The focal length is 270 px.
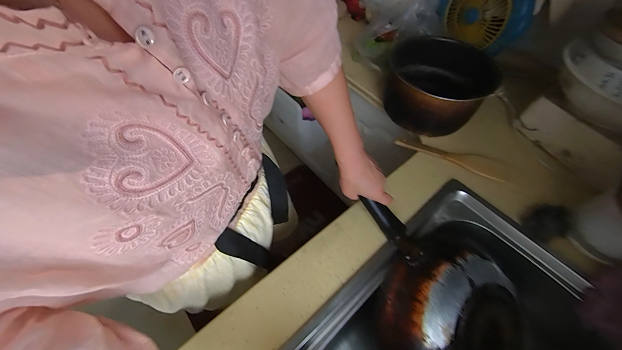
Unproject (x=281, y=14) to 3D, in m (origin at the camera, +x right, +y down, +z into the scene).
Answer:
(-0.027, -0.150, 0.251)

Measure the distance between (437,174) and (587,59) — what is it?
1.065 feet

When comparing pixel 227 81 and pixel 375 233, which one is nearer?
pixel 227 81

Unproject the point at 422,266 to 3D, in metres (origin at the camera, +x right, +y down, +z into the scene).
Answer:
(0.183, 0.150, 0.441)

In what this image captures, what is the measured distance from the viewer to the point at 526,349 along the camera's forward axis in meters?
0.47

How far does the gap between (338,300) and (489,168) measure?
16.70 inches

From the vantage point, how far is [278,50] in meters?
0.28

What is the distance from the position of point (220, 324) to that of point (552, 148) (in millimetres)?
762

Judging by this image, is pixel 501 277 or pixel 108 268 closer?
pixel 108 268

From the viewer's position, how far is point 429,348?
0.39m

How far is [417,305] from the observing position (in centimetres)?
41.1

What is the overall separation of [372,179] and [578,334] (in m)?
0.42

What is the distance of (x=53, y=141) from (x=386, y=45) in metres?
0.69

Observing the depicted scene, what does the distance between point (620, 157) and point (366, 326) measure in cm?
56.8

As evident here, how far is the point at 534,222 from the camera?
0.50m

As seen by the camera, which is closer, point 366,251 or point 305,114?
point 366,251

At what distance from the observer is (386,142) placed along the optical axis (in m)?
0.84

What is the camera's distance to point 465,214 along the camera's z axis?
0.54 metres

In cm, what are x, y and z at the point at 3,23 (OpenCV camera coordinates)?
(-12.3, -6.1, 10.7)

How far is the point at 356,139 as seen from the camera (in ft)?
1.39

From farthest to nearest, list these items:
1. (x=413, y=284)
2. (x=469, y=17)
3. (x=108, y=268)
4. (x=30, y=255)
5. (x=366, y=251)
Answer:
(x=469, y=17)
(x=366, y=251)
(x=413, y=284)
(x=108, y=268)
(x=30, y=255)

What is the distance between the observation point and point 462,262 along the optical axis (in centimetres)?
43.9

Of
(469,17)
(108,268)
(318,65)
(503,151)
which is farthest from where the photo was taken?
(469,17)
